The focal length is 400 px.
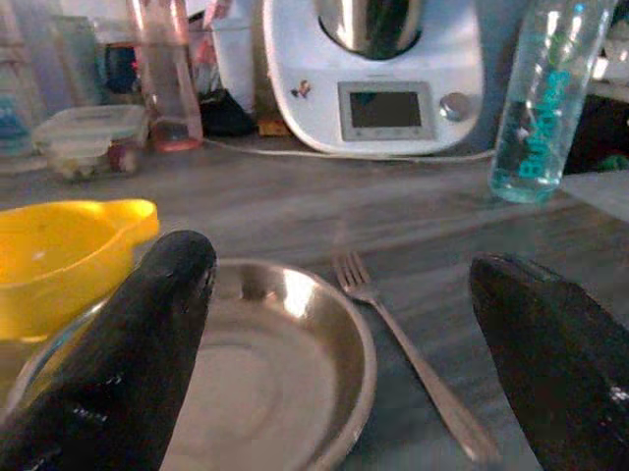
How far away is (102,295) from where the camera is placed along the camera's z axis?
223mm

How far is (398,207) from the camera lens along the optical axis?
0.401 m

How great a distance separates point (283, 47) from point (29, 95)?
318 mm

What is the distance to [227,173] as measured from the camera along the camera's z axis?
485 millimetres

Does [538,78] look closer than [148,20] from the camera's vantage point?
Yes

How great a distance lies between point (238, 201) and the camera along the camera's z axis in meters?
0.411

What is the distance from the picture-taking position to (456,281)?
28.7 centimetres

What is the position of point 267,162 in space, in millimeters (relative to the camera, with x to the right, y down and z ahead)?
(-68, -91, 523)

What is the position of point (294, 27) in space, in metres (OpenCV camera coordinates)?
(-0.034, -0.271, 0.527)

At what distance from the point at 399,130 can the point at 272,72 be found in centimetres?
17.8

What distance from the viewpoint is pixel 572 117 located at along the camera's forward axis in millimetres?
374

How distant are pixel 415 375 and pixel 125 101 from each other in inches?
23.88

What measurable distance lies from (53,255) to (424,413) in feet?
0.824

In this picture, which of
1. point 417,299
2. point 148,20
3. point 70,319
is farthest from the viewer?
point 148,20

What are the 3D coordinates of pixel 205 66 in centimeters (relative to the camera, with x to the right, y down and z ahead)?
(-17.8, -25.9, 62.0)

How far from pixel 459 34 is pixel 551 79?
241 mm

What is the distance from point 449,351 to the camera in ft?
0.742

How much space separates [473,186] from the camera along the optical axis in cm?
45.1

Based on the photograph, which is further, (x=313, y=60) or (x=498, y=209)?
(x=313, y=60)

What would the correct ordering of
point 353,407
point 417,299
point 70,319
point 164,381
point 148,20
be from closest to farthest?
point 164,381
point 353,407
point 70,319
point 417,299
point 148,20

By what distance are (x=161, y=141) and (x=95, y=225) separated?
1.042ft

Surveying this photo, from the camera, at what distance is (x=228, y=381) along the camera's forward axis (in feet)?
0.682

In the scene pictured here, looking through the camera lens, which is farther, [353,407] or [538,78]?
[538,78]
